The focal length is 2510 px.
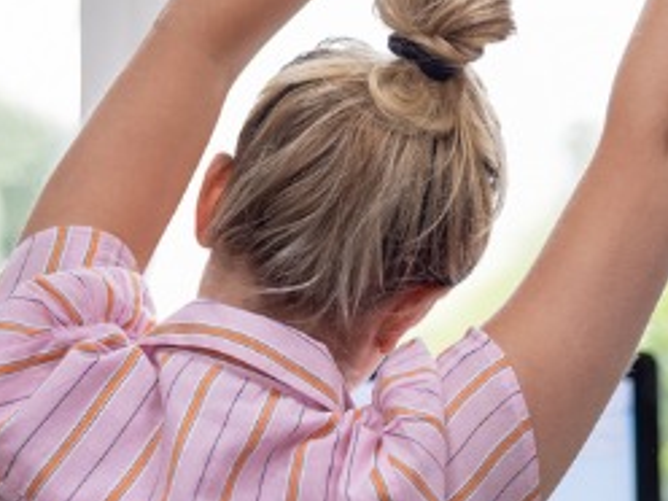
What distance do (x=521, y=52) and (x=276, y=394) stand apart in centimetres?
162

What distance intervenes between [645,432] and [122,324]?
108cm

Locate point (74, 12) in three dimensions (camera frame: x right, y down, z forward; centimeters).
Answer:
(-28, -26, 269)

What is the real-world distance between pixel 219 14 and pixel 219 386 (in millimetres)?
245

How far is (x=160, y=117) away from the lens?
47.8 inches

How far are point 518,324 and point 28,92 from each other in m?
1.70

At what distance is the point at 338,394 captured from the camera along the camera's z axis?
110cm

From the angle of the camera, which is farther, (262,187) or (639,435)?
(639,435)

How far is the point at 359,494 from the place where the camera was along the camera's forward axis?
1.02 meters

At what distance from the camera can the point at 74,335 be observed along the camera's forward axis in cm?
111

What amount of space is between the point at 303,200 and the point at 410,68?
0.08 meters

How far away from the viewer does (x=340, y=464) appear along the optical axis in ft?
3.43

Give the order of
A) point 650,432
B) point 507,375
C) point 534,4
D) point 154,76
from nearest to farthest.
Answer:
point 507,375
point 154,76
point 650,432
point 534,4

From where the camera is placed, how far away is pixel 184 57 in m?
1.23

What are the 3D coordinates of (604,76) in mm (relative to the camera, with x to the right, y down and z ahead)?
(286, -183, 2642)

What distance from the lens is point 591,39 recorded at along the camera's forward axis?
264 centimetres

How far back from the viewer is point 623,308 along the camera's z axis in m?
1.03

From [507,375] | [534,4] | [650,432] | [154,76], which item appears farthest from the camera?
[534,4]

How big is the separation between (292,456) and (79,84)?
159 cm

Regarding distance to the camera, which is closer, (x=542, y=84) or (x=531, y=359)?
(x=531, y=359)

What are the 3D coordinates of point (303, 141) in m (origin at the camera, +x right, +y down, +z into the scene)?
(-0.01, -0.05, 1.09)

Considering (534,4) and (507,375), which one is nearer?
(507,375)

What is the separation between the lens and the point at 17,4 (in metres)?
2.69
